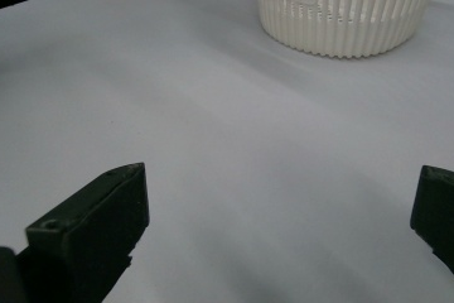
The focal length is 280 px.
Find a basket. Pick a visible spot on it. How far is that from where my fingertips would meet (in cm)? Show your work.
Where the fingertips would meet: at (273, 167), depth ≈ 11.2 cm
Basket: at (342, 24), depth ≈ 20.6 cm
Forward = object depth - fingertip depth = 20.6 - 11.2 = 9.4 cm
Right of the fingertips ≈ 5.9 cm
Down from the fingertips ≈ -10.2 cm
Distance = √(forward² + right² + down²) = √(9.4² + 5.9² + (-10.2)²) = 15.1 cm
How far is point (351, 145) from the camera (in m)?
0.168
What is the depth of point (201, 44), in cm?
27.4
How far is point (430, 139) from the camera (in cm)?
16.4
